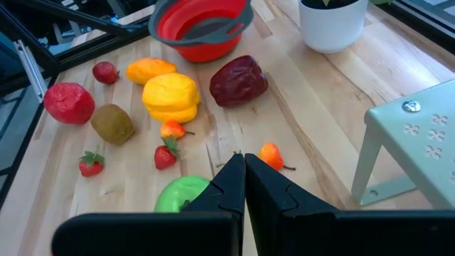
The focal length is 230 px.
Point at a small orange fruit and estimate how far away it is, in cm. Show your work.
Pixel: (270, 155)
Opposite edges: (261, 147), (291, 169)
Size in the image = √((291 − 261)² + (169 − 147)²) = 37 px
Physical size ≈ 4.6 cm
Distance = focal length × physical size / size in the image = 230 × 4.6 / 37 = 28.6 cm
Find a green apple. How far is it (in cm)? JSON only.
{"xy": [182, 194], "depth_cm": 23.0}
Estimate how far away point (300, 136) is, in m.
0.302
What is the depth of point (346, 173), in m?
0.258
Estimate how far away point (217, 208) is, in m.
0.060
